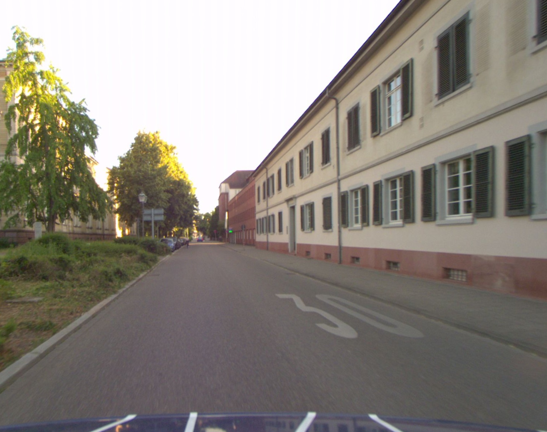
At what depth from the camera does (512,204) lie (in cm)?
873

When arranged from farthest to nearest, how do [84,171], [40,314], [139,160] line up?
[139,160] > [84,171] > [40,314]

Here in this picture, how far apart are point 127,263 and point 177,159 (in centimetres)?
4885

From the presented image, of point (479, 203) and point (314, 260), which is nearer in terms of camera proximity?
point (479, 203)

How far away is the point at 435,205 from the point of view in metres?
11.1

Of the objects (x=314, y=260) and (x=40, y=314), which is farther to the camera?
(x=314, y=260)

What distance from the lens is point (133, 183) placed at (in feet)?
117

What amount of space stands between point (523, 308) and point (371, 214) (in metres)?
7.00

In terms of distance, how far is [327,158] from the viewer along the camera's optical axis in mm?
19516

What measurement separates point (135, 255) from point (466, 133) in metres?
14.4

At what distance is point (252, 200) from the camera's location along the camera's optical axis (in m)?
51.7

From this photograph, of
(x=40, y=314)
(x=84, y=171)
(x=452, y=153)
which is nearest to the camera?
(x=40, y=314)

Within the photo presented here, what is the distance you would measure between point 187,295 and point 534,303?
24.8ft

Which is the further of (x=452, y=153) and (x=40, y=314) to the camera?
(x=452, y=153)

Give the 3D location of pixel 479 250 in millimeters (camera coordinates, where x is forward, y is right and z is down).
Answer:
(9643, 4700, 878)

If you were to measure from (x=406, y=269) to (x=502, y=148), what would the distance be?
4604mm

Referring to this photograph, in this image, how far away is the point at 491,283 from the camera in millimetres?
9216

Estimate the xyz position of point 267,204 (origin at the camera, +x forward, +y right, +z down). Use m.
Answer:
(34.36, -0.96, -1.08)

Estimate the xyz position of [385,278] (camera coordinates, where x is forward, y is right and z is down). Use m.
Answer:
(12.60, 3.50, 2.11)

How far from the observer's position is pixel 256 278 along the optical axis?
1360 centimetres

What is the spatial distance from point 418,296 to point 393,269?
3849 mm

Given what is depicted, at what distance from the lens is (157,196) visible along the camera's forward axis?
3521 cm

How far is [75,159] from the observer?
25.9m
